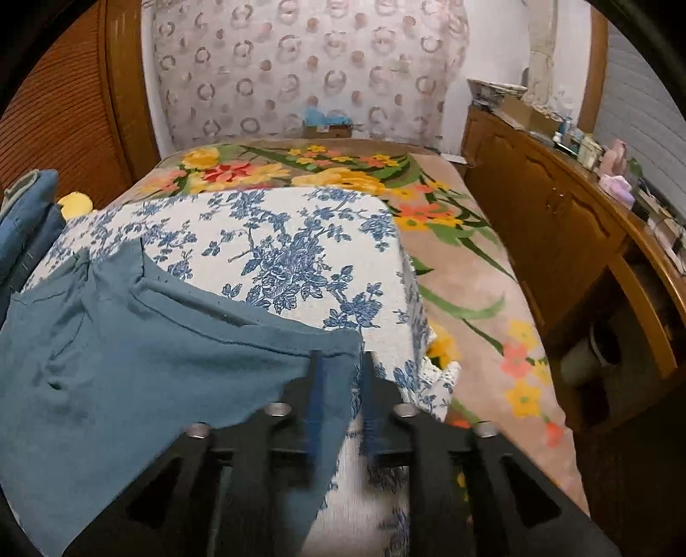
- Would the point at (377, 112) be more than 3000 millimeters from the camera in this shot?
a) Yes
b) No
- b
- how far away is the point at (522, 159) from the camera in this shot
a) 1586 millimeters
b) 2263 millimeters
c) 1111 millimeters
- c
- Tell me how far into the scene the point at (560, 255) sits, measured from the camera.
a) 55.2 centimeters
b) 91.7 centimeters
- b
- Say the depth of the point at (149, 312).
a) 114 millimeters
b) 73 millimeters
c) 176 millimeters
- c
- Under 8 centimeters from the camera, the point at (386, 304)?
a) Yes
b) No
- b
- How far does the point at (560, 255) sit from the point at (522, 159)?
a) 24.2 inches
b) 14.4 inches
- a
